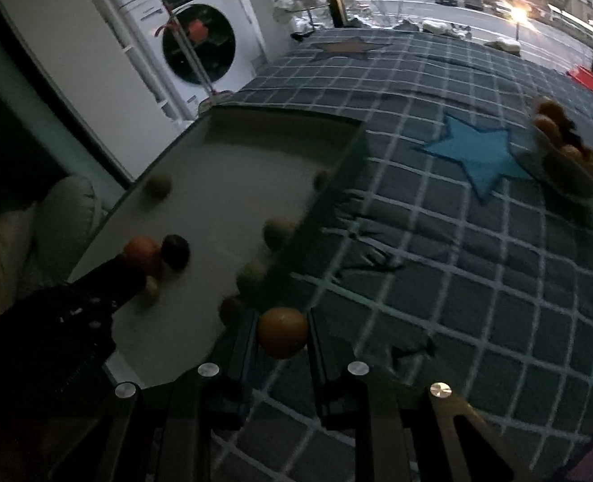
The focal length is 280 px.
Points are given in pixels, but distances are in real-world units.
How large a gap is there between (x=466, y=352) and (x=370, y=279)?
0.083 meters

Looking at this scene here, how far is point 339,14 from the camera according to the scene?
128.6cm

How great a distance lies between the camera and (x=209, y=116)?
0.312 m

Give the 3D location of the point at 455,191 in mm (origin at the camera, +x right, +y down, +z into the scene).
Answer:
(133, -41, 199)

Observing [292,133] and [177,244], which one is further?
[292,133]

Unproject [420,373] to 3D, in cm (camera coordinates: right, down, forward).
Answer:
(7.6, 7.8, 14.0)

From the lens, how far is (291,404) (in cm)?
14.8

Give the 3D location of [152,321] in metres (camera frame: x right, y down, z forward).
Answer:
(-0.120, 0.067, 0.200)

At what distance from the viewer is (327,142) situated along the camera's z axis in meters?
0.253

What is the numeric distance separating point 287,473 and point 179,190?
28.1 centimetres

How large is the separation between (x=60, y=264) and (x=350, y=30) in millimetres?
848

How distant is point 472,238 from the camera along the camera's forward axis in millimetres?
175

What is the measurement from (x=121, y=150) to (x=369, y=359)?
97.9 centimetres

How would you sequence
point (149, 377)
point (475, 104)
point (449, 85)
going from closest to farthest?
point (149, 377) → point (475, 104) → point (449, 85)

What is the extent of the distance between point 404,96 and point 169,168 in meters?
0.296

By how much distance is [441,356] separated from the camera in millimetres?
142

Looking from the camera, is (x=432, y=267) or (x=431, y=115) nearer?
(x=432, y=267)

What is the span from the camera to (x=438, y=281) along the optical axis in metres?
0.167

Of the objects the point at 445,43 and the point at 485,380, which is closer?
the point at 485,380

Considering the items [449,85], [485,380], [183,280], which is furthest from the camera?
[449,85]

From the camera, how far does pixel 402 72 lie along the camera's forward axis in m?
0.319

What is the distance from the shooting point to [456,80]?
0.287 metres

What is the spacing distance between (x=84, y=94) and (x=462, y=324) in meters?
1.012
